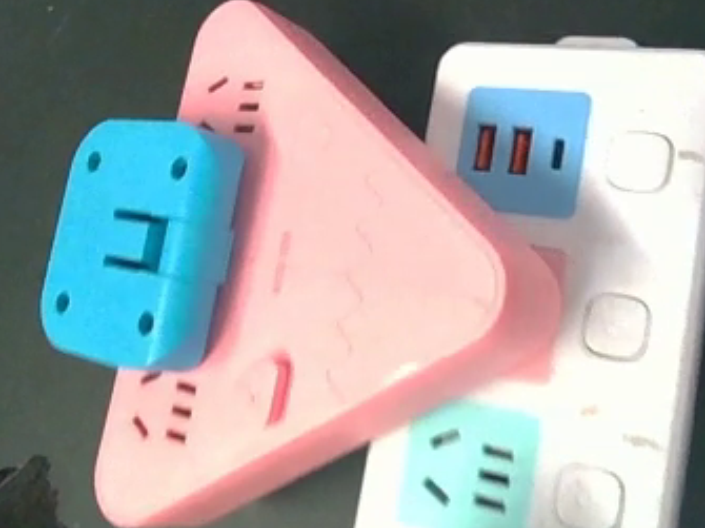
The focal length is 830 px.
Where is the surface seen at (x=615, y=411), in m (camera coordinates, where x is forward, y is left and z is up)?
(0.194, -0.063, -0.035)

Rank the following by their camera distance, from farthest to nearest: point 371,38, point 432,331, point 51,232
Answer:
point 51,232
point 371,38
point 432,331

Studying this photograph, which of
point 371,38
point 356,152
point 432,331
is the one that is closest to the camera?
point 432,331

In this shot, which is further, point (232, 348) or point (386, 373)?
point (232, 348)

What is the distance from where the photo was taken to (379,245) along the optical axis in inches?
7.58

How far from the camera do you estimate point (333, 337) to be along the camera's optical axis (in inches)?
7.67

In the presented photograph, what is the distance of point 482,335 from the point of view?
17.4cm

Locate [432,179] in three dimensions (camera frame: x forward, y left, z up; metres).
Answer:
(0.190, -0.019, 0.020)

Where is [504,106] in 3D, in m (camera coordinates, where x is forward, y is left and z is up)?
(0.217, -0.041, 0.042)

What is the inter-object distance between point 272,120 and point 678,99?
104mm

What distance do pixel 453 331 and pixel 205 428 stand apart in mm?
73

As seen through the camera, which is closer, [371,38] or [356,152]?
[356,152]

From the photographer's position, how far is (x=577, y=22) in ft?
0.797

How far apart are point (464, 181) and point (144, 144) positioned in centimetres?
8.5

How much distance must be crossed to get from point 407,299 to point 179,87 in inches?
6.21

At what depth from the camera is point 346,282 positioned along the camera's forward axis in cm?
19.6

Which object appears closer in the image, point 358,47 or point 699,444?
point 699,444

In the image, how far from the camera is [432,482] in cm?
21.2

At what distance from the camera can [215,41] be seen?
23.9 centimetres

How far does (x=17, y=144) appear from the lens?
335 mm

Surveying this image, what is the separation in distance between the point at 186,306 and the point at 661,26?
15.5cm

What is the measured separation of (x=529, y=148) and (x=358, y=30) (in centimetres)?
8.9

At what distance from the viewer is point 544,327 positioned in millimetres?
188
